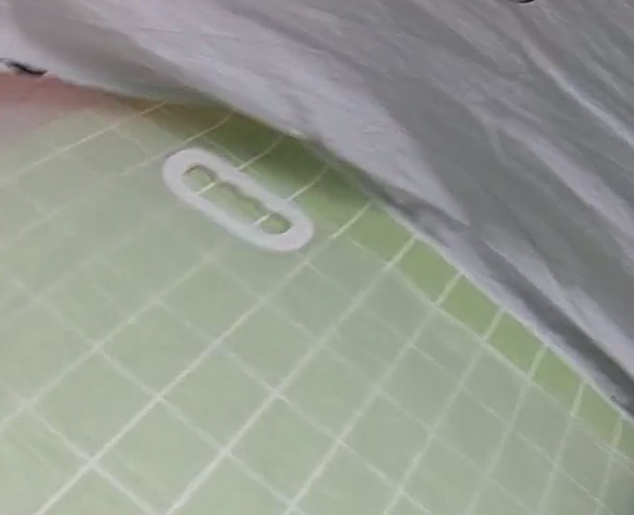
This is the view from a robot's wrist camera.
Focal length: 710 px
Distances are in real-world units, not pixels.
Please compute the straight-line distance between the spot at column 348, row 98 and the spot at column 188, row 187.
Approx. 12.1 centimeters
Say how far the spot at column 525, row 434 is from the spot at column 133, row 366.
Approx. 23.0 centimeters
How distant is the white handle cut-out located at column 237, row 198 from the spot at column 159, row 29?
Approx. 11.8 centimeters
